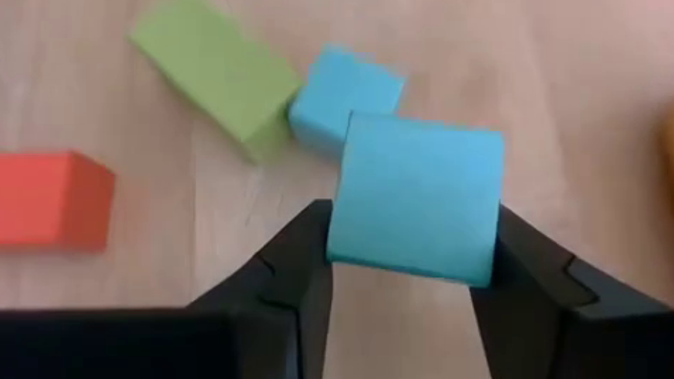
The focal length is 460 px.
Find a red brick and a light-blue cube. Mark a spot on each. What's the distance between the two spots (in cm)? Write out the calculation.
Red brick: at (0, 200), depth ≈ 13.9 cm
Light-blue cube: at (414, 196), depth ≈ 8.3 cm
Gap across the image ≈ 11.9 cm
Depth gap = 13.9 − 8.3 = 5.6 cm
Straight-line distance = √(gap across the image² + depth gap²) = √(11.9² + 5.6²) = 13.2 cm
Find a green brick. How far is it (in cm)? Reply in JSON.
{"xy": [216, 72], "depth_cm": 15.2}
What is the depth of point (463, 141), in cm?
8.5
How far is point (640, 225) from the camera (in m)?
0.167
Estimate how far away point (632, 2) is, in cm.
19.8
